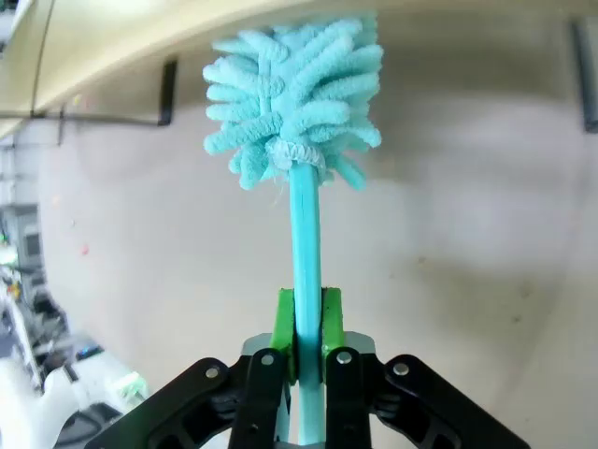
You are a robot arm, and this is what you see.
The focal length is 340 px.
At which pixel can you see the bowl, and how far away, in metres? No bowl in view.
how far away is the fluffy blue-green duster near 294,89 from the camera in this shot 0.104 metres.
